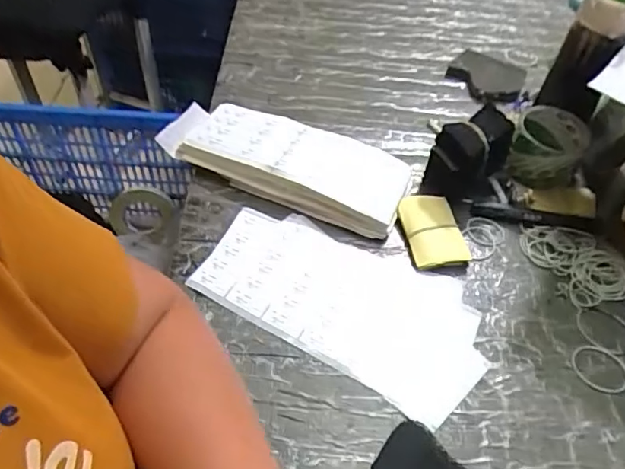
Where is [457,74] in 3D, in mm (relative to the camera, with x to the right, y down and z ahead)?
(213, -235, 809)

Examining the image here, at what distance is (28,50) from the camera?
1.20 meters

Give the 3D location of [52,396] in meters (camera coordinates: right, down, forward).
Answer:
(-0.128, 0.080, 0.270)

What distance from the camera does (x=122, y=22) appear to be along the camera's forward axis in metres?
1.49

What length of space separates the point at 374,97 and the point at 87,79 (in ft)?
2.59

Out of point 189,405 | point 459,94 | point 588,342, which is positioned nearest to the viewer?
point 189,405

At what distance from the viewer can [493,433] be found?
0.48 metres

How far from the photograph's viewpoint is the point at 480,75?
2.597 feet

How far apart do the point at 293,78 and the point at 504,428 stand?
53.1 centimetres

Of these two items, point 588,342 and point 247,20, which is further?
point 247,20

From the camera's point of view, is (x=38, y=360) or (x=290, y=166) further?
(x=290, y=166)

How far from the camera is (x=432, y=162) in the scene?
25.92 inches

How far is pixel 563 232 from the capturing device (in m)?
0.62

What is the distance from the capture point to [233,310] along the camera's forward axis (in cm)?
53.7

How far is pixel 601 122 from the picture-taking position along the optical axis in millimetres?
661

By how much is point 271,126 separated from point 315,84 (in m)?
0.16

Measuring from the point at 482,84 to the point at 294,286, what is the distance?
0.43m

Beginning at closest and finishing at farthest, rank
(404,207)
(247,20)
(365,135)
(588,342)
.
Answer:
(588,342) < (404,207) < (365,135) < (247,20)

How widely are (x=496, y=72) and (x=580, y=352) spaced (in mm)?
450

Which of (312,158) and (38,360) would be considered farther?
(312,158)

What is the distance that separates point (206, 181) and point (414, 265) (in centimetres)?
25.4

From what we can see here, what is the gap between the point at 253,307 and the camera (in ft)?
1.76

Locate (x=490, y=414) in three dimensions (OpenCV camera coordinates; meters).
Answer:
(0.159, 0.161, 0.491)
